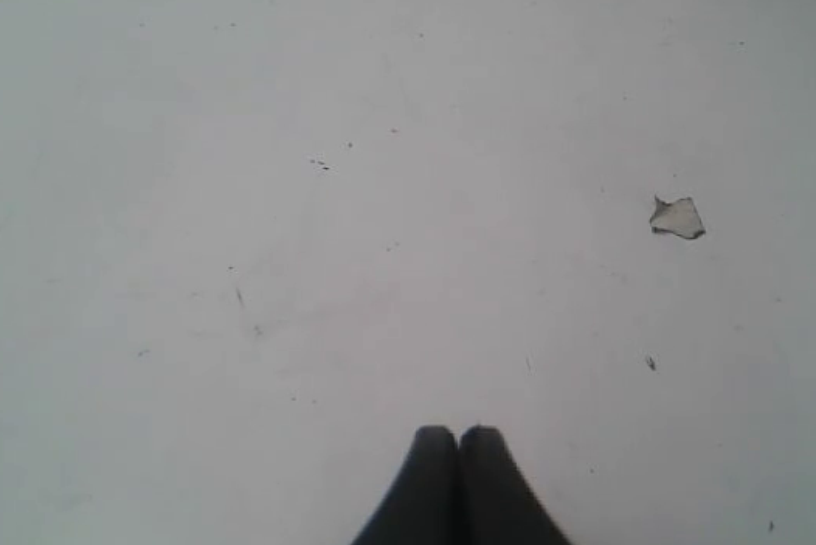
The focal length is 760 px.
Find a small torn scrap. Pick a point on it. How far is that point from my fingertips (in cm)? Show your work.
Where the fingertips would meet: at (458, 482), depth ≈ 12.0 cm
Small torn scrap: at (675, 216), depth ≈ 29.6 cm
Forward = object depth − fingertip depth = 29.6 − 12.0 = 17.6 cm
Right of the fingertips ≈ 8.6 cm
Down from the fingertips ≈ -5.6 cm
Straight-line distance = √(forward² + right² + down²) = √(17.6² + 8.6² + (-5.6)²) = 20.4 cm
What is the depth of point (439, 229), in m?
0.28
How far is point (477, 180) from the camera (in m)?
0.30
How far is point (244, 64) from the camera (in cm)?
33.9
